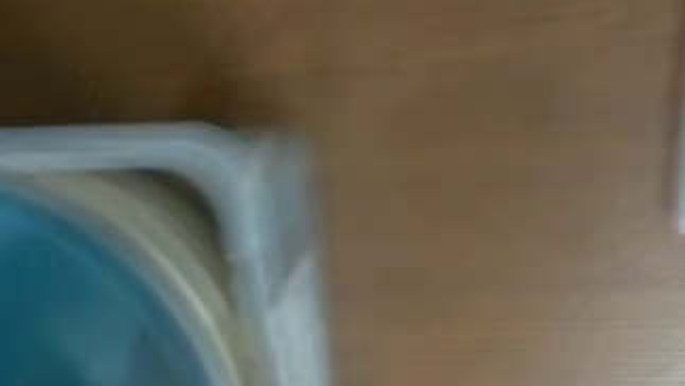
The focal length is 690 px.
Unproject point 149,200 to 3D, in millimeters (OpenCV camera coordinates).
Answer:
(-63, 3, 235)

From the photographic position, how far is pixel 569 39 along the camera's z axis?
0.238 metres

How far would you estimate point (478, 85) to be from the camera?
24.8 centimetres

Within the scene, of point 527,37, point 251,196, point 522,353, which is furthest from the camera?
point 522,353

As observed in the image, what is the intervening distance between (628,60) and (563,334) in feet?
0.347

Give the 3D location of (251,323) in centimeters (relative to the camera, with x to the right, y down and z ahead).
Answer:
(-2.9, 4.3, 22.5)

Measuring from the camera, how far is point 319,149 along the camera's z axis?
266mm

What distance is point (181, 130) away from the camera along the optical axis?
275 mm

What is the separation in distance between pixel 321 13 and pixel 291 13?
1.1cm

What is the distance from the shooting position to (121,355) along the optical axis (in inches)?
10.70

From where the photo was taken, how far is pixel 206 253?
236mm

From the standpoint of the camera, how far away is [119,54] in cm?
27.3

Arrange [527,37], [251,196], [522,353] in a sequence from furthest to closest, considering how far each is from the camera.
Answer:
[522,353] > [527,37] > [251,196]

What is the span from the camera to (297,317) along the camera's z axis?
27.4 centimetres

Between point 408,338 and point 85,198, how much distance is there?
0.135m

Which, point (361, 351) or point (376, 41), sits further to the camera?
point (361, 351)

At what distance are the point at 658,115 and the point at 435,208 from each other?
0.087m

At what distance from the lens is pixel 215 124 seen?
0.891ft

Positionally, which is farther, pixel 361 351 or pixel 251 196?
pixel 361 351

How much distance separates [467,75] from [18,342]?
20.2 cm

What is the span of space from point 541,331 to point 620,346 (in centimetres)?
3.1

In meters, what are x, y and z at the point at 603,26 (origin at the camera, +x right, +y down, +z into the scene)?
(0.091, -0.058, 0.235)

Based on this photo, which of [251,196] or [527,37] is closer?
[251,196]
